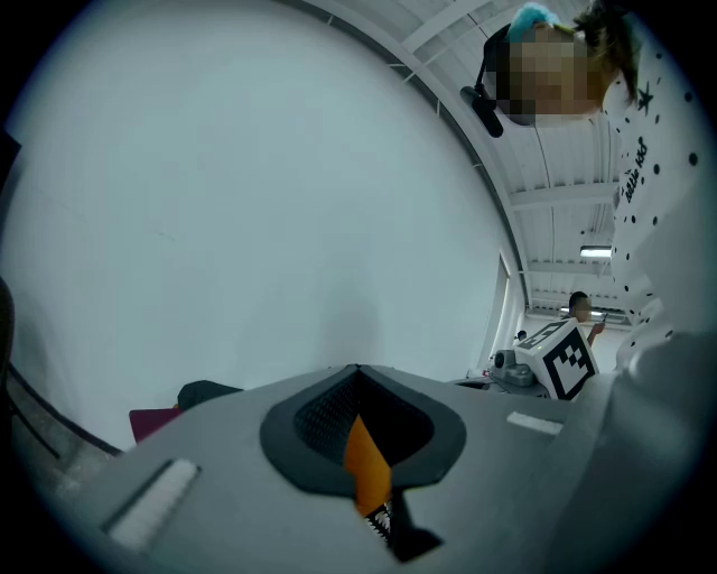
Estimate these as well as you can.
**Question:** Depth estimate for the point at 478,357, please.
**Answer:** Its depth is about 151.4 cm.

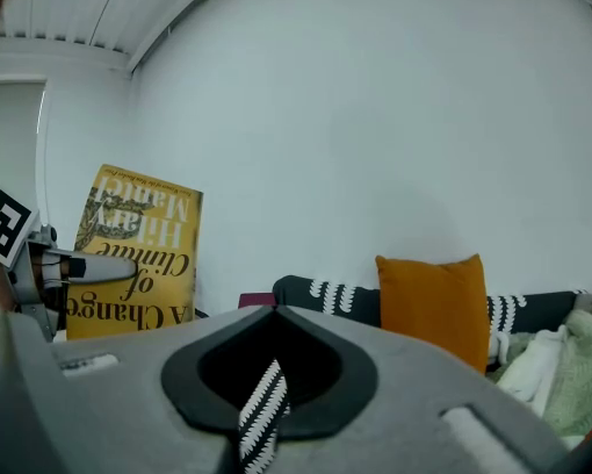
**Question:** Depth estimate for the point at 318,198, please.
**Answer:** Its depth is about 67.5 cm.

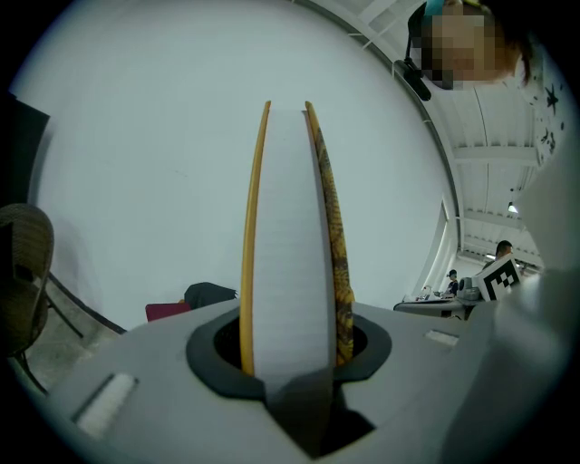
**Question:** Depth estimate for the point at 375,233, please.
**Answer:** Its depth is about 78.2 cm.

